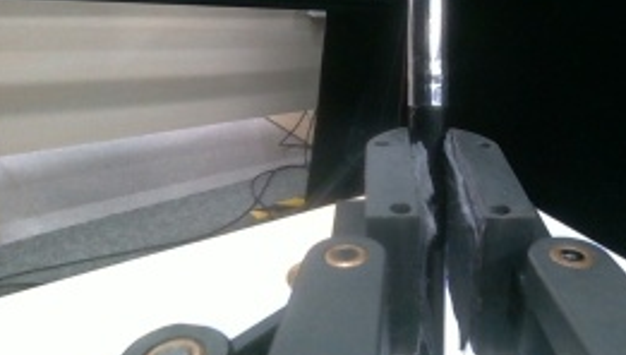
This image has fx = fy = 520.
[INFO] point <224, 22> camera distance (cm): 153
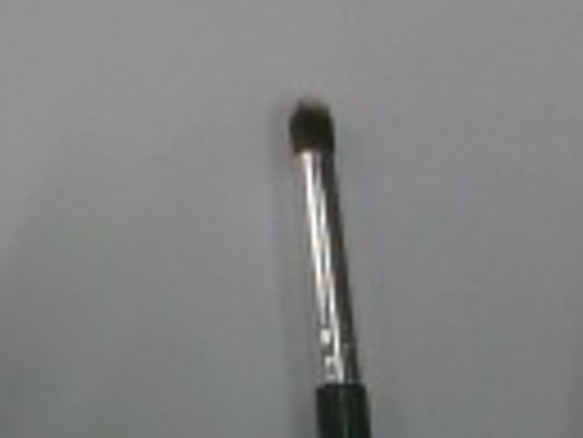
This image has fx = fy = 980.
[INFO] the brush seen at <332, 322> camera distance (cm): 17
